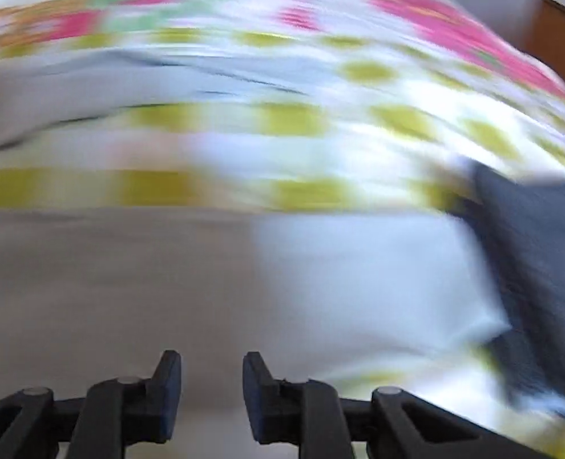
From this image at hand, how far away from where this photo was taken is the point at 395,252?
27.2 cm

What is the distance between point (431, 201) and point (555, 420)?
0.180 metres

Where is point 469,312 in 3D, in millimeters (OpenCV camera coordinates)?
(117, 48, 242)

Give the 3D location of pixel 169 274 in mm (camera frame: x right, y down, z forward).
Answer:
(-62, 24, 227)

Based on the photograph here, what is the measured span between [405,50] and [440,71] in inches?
2.70

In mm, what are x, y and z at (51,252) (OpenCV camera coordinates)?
(-134, 12, 222)

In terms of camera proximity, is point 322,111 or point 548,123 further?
point 548,123

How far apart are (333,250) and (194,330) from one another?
0.341 ft

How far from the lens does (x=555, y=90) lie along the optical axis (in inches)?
26.14

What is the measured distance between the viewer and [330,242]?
0.883 ft

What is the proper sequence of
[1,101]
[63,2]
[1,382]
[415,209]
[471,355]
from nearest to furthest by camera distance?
[1,382]
[471,355]
[415,209]
[1,101]
[63,2]

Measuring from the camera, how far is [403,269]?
0.867 ft

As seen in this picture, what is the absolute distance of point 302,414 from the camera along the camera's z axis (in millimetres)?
80

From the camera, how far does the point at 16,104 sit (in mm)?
345

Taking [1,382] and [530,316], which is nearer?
[1,382]

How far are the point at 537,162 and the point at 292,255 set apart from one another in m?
0.317

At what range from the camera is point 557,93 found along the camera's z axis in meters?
0.655

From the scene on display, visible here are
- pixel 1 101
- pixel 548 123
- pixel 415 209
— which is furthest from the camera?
pixel 548 123

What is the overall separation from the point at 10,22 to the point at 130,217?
0.623 meters

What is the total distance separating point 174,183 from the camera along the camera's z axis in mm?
285

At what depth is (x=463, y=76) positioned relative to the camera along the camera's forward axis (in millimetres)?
537

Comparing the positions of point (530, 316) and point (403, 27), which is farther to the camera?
point (403, 27)

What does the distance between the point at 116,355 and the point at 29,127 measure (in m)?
0.237
